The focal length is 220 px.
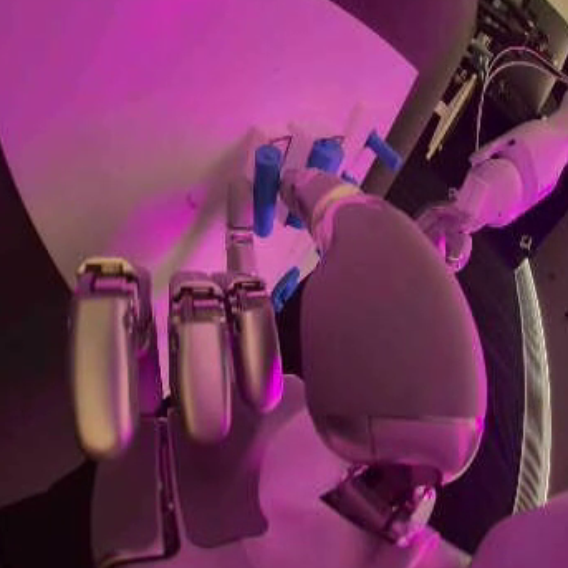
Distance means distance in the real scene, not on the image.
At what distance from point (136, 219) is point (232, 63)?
2.97 inches

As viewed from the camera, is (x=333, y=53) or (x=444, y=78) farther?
(x=444, y=78)

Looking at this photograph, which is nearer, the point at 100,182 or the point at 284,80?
the point at 100,182

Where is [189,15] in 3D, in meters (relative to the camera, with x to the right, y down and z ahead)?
(-0.034, -0.076, 0.051)

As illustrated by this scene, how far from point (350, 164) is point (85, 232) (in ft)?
0.823

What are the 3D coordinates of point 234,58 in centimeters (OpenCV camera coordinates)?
(-2.2, -7.9, 7.5)

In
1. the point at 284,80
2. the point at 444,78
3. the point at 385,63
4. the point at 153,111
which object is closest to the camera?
the point at 153,111

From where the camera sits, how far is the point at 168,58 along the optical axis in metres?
0.057

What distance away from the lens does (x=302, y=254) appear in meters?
0.339

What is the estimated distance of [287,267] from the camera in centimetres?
33.1

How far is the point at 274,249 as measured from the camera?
0.245m

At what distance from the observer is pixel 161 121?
0.239 ft

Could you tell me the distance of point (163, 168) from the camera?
0.088 m

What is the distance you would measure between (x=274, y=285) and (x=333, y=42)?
0.273 meters

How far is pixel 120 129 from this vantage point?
62 mm

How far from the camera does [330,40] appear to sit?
0.101 m

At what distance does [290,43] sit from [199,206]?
90 millimetres

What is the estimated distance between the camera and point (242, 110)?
9.8 cm

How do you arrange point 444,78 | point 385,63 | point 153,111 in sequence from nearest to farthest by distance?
1. point 153,111
2. point 385,63
3. point 444,78

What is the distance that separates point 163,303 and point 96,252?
0.072m

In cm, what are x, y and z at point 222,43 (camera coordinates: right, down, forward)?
(-2.6, -7.8, 6.7)

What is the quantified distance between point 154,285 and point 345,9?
7.45 inches

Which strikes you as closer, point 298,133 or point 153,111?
point 153,111
